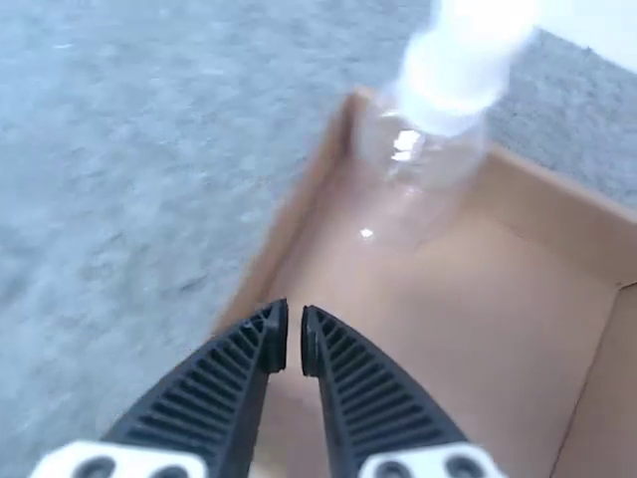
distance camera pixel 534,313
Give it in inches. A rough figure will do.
about 8 in
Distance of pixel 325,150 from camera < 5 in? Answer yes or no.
no
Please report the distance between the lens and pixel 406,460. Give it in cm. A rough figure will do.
about 8 cm
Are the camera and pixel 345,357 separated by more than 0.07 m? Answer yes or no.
yes
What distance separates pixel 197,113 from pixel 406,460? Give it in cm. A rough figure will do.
about 21 cm
